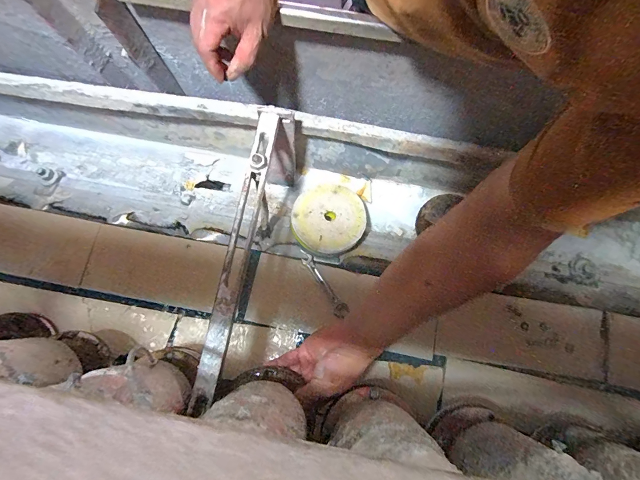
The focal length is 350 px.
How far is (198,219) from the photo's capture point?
598mm

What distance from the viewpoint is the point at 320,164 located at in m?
0.615

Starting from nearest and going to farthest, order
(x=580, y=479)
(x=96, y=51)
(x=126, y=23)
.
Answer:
(x=580, y=479)
(x=126, y=23)
(x=96, y=51)

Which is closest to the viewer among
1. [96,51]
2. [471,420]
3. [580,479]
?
[580,479]

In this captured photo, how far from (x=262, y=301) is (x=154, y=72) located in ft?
1.331

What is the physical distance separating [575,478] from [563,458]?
0.035m

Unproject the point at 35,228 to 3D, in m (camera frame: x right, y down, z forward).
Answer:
(-0.477, -0.019, 0.580)

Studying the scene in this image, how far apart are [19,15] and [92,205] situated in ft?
0.984

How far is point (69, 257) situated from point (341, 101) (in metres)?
0.524

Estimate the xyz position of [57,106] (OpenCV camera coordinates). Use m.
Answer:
(-0.413, -0.210, 0.544)

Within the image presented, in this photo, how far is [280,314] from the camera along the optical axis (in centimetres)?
55.9

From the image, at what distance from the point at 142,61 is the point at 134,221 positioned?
0.252m

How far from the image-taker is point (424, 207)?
0.604 meters

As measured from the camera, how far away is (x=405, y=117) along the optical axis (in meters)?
0.608

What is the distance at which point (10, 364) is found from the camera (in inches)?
12.84

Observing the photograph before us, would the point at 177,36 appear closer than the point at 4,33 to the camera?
Yes

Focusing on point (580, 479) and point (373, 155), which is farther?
point (373, 155)

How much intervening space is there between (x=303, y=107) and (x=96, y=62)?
34.1cm

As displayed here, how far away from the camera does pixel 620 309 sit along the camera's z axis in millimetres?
568

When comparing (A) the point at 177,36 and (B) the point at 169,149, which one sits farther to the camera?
(B) the point at 169,149

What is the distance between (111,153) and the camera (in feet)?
2.087

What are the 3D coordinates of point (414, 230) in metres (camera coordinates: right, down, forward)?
(0.163, -0.017, 0.596)

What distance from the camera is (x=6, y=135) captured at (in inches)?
24.88
